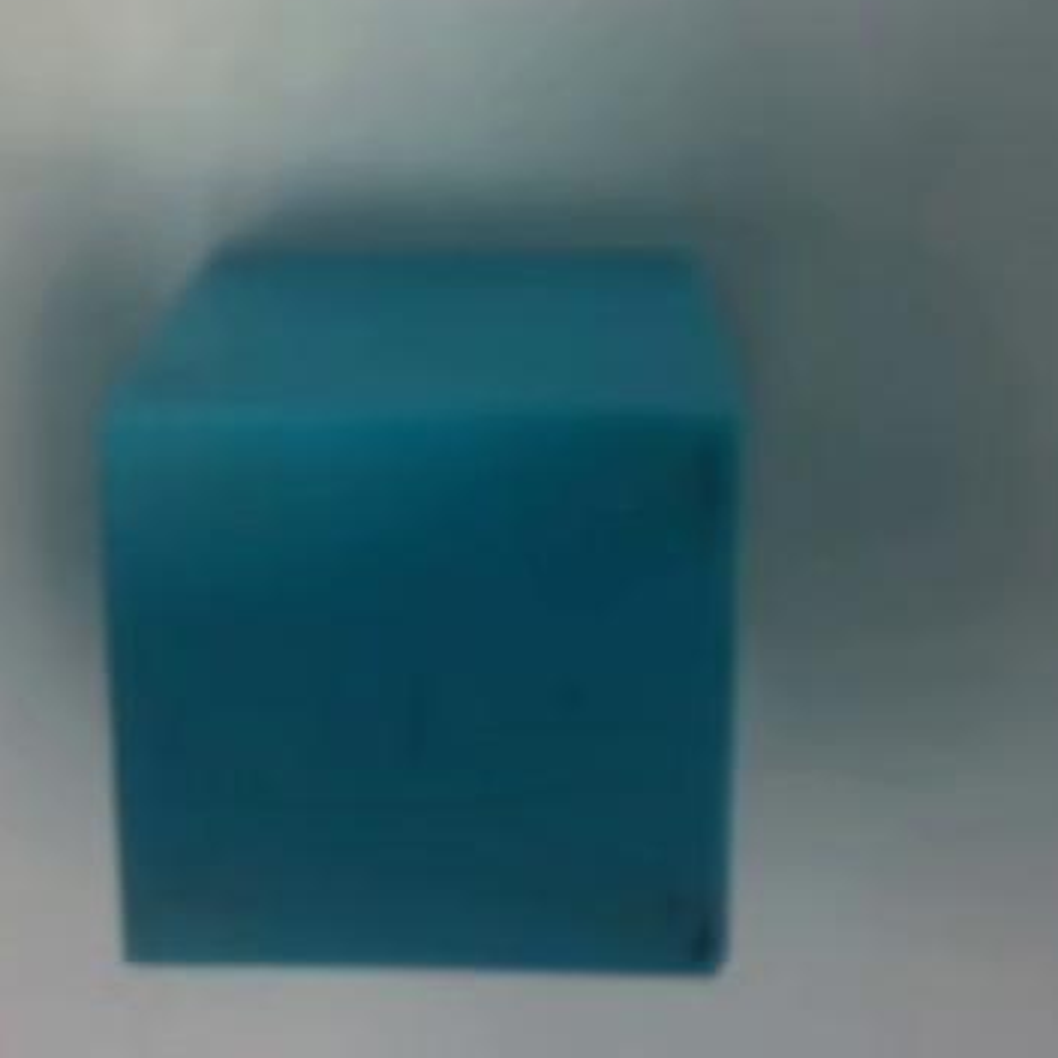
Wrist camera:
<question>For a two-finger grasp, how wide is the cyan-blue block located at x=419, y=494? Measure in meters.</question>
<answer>roughly 0.039 m</answer>
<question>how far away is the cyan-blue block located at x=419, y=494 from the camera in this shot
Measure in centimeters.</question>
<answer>roughly 11.3 cm</answer>
